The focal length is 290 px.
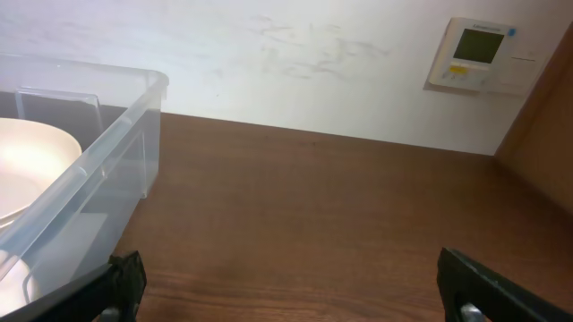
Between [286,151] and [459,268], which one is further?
[286,151]

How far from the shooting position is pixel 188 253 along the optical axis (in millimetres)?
305

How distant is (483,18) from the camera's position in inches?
20.47

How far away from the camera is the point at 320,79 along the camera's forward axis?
57.3 centimetres

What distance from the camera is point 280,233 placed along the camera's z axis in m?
0.352

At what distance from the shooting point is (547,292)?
33.5cm

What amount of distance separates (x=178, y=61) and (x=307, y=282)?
1.517 feet

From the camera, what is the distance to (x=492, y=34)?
0.529 metres

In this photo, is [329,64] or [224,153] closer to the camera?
[224,153]

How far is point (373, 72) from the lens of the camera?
56.7 centimetres

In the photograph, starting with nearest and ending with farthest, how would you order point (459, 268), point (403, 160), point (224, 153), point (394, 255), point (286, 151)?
1. point (459, 268)
2. point (394, 255)
3. point (224, 153)
4. point (286, 151)
5. point (403, 160)

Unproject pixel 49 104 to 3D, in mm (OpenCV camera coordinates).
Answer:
(-302, -72, 371)

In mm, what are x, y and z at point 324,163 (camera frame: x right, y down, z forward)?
(72, 6, 518)

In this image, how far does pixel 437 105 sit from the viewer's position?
1.973ft

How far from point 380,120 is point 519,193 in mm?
289

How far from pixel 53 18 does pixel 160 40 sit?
18.7 centimetres

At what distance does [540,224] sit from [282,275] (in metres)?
0.439
